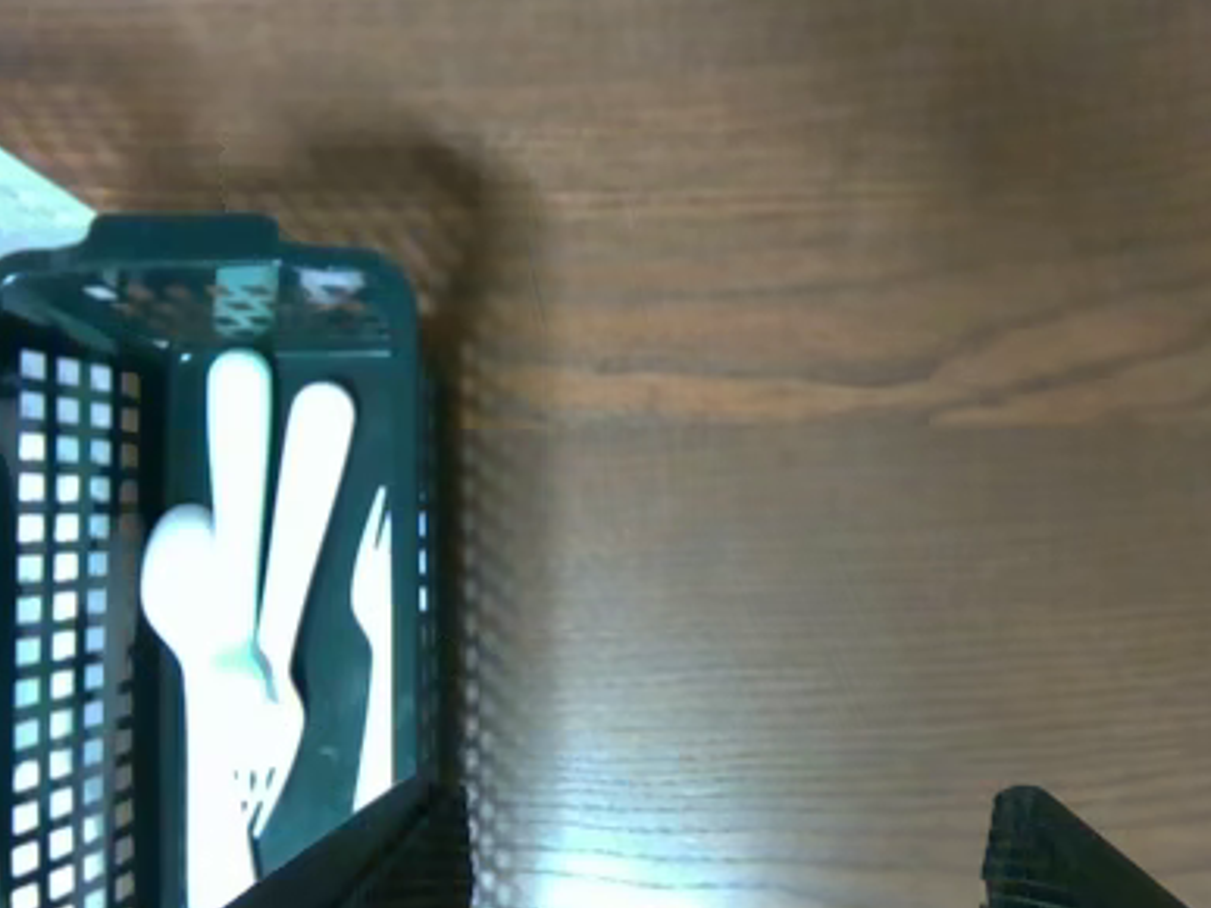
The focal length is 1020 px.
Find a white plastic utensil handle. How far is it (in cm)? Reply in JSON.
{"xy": [323, 408], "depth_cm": 35.9}
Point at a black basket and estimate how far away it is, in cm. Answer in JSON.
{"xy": [114, 314], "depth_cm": 32.0}
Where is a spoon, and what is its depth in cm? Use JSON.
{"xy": [183, 565], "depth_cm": 35.0}
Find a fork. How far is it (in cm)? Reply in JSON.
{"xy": [364, 571], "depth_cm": 36.0}
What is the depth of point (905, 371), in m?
0.38
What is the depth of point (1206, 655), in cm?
37.2
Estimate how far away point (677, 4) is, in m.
0.38
